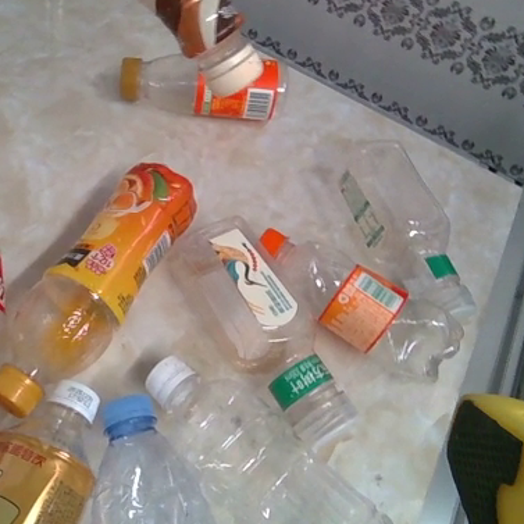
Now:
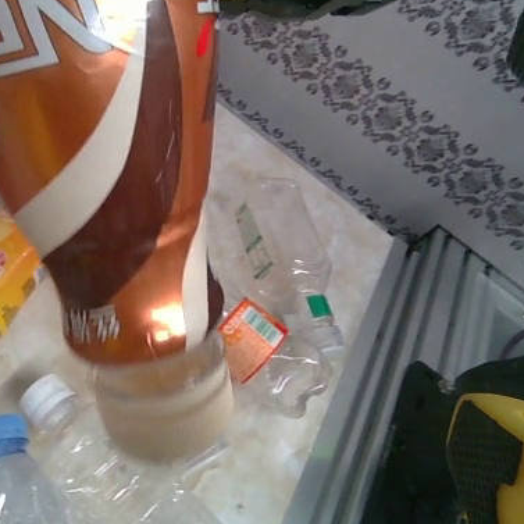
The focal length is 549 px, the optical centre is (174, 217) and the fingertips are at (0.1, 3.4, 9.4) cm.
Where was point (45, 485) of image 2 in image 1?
[177, 460]
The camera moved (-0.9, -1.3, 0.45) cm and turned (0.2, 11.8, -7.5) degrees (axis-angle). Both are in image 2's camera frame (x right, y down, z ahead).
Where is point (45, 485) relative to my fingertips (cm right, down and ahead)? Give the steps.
Same point in image 1: (177, 460)
Lens distortion: small, but the parallax is too slight for a reliable depth
Depth by eye: about 31.7 cm
Right of the camera: about -7.5 cm
Down from the camera: about 15.7 cm
Offset = (right, down, depth) - fingertips = (-7.5, 15.7, 31.7) - (0.1, 3.4, 9.4) = (-7.6, 12.3, 22.3) cm
Between the fingers? no
